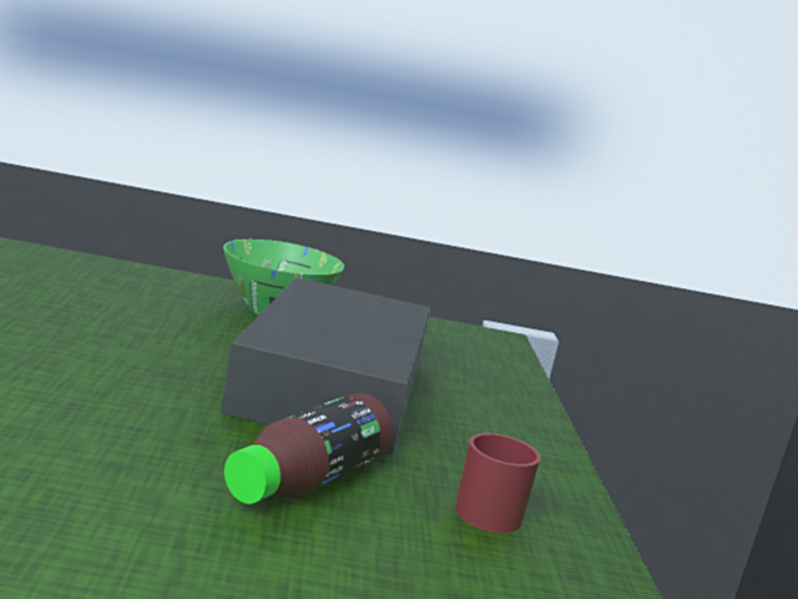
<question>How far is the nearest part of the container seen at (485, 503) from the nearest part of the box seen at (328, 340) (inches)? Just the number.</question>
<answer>2.5</answer>
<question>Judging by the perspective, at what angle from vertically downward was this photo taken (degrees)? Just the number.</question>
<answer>75</answer>
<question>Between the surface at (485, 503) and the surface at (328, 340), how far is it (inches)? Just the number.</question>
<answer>7.1</answer>
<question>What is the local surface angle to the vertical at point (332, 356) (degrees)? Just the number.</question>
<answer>90</answer>
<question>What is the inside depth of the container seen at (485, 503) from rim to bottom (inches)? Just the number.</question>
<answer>1.7</answer>
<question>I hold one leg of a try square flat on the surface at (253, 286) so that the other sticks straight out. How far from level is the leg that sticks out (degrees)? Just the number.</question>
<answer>30</answer>
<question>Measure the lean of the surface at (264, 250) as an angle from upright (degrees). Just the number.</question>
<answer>24</answer>
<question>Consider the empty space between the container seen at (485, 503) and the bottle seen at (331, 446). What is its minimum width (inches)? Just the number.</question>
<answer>2.0</answer>
